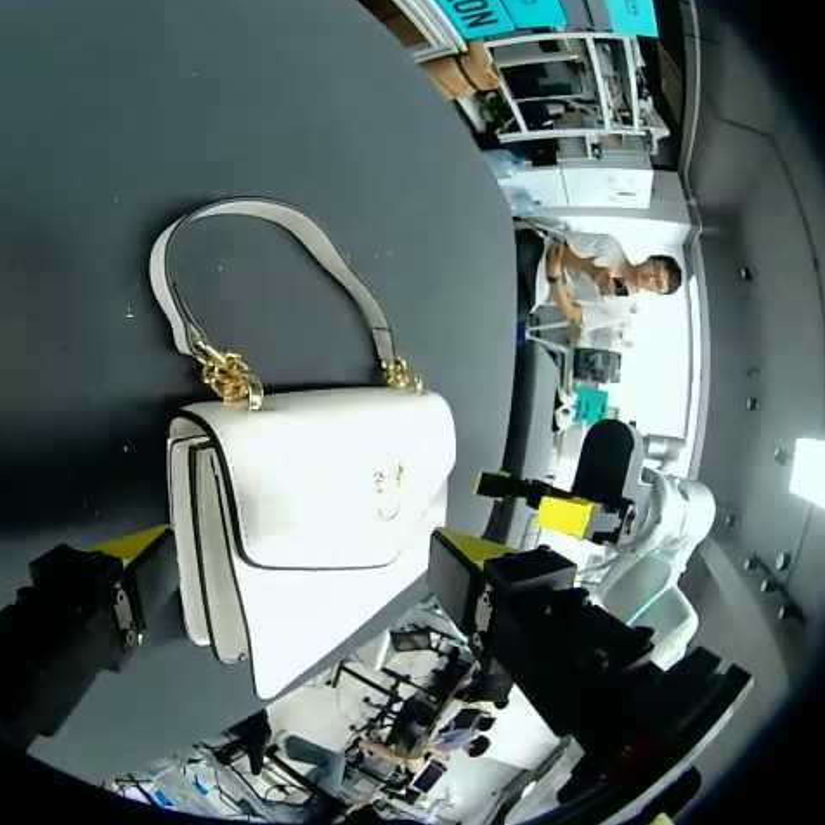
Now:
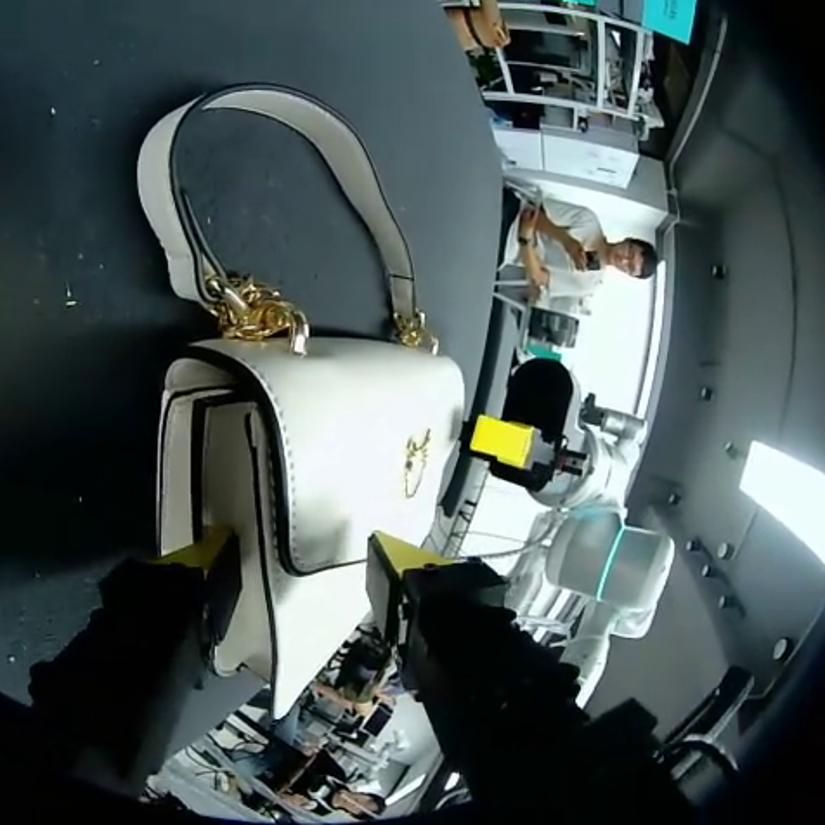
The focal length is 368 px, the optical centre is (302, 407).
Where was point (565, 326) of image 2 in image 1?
[608, 362]
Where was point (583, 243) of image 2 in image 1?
[609, 270]
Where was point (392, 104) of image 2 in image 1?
[368, 178]
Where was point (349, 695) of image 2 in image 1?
[400, 752]
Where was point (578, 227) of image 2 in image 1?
[601, 256]
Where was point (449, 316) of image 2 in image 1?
[459, 360]
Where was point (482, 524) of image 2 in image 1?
hidden
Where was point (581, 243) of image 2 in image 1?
[607, 270]
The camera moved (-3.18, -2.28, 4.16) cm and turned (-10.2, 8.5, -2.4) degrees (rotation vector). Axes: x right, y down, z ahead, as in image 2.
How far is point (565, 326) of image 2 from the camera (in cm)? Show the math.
In image 1: (608, 362)
Lens distortion: too large to triangulate
Depth by eye: about 368.9 cm
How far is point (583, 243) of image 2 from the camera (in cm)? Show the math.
In image 1: (609, 270)
Lens distortion: too large to triangulate
Depth by eye: about 113.5 cm
